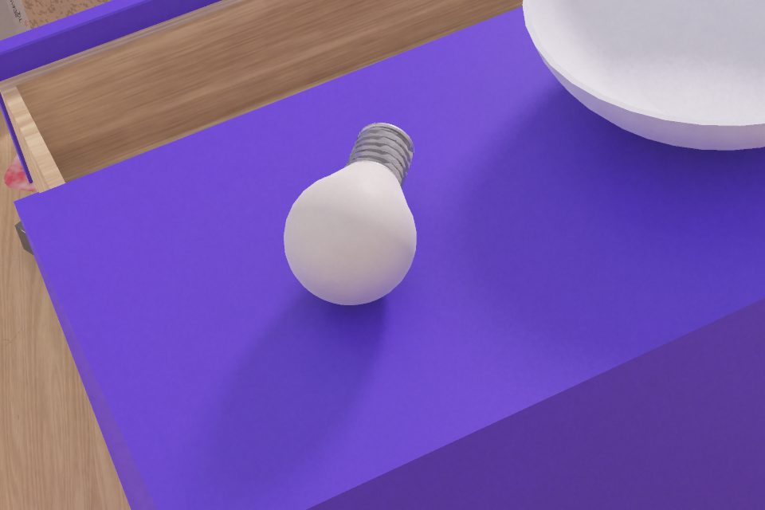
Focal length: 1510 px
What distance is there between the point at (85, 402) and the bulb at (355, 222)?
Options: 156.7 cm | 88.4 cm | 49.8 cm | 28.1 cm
49.8 cm

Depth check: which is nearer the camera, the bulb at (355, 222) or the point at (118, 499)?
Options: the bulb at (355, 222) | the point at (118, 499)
the bulb at (355, 222)

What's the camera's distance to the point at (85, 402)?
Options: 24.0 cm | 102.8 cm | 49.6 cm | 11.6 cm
102.8 cm

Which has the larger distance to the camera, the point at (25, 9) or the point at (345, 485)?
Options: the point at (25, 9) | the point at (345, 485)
the point at (25, 9)

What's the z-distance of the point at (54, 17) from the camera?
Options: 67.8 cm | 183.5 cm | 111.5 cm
111.5 cm

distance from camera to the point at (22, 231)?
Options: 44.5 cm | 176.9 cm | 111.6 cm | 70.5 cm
111.6 cm

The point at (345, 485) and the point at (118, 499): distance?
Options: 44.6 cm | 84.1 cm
44.6 cm

